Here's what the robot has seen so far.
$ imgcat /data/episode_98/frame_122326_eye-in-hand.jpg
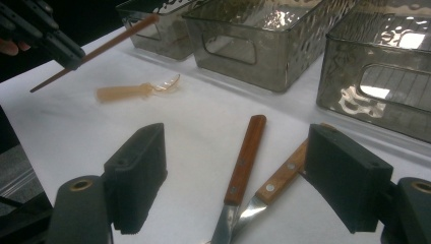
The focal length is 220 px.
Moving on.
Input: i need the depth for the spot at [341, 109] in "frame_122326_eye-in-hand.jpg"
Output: About 21.4cm.
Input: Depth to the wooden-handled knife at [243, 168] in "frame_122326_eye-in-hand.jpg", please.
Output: Roughly 18.5cm.
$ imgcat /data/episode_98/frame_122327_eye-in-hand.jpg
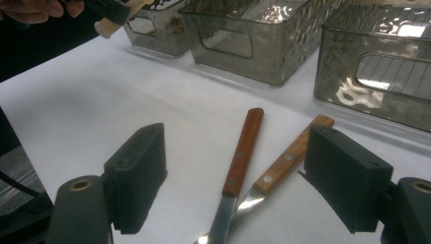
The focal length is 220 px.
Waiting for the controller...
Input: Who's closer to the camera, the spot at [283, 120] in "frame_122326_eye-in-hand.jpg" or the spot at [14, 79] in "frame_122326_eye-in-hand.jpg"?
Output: The spot at [283, 120] in "frame_122326_eye-in-hand.jpg", it seems.
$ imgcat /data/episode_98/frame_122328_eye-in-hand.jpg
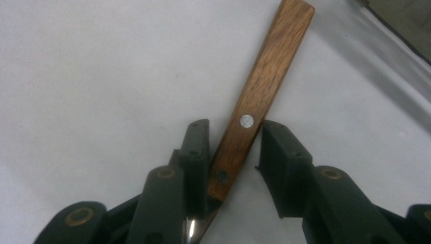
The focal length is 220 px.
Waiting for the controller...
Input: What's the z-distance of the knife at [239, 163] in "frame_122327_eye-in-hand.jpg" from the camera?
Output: About 18.3cm.
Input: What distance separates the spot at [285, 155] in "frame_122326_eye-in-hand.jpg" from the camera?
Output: I'd say 20.1cm.
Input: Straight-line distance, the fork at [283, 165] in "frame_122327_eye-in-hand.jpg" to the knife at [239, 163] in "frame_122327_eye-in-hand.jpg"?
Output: Approximately 3.6cm.
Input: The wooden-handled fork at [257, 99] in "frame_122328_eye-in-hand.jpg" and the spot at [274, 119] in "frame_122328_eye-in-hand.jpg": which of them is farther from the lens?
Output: The spot at [274, 119] in "frame_122328_eye-in-hand.jpg" is the more distant one.
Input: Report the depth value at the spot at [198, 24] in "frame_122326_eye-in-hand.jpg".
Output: Estimated at 27.8cm.
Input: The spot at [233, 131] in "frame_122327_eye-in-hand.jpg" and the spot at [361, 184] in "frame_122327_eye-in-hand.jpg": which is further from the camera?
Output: Probably the spot at [233, 131] in "frame_122327_eye-in-hand.jpg".
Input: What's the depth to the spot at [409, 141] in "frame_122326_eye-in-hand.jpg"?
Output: The spot at [409, 141] in "frame_122326_eye-in-hand.jpg" sits about 18.7cm away.
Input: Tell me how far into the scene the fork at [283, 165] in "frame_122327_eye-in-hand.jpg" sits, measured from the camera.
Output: About 17.5cm.
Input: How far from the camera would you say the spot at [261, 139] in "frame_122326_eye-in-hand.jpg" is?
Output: The depth is 21.8cm.
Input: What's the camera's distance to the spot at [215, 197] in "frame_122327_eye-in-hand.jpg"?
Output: Estimated at 17.9cm.
